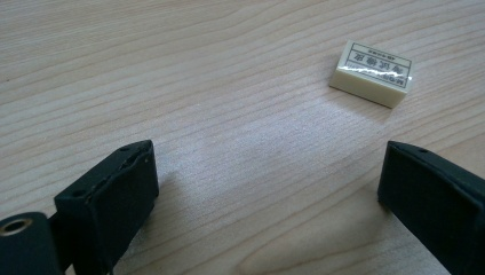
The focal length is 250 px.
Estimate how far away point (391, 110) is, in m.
0.117
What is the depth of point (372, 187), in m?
0.101
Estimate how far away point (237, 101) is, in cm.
12.0
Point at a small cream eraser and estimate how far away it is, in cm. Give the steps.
Position in the image: (373, 76)
Edge pixels: (338, 61), (408, 86)
Span in the image = sqrt((408 - 338)**2 + (86 - 61)**2) = 74 px
Real span ~ 3.2 cm
Depth = focal length * real span / span in the image = 250 * 3.2 / 74 = 10.8 cm
